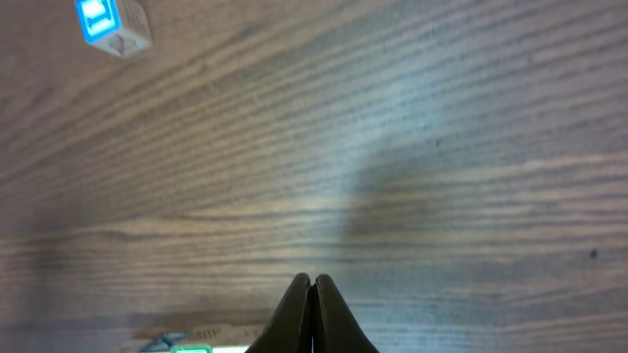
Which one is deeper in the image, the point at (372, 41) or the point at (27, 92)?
point at (27, 92)
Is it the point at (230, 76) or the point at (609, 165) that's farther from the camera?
point at (230, 76)
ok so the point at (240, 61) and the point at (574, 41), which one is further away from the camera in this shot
point at (240, 61)
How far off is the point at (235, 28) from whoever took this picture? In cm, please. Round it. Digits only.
22
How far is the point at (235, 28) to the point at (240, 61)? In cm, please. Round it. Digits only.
2
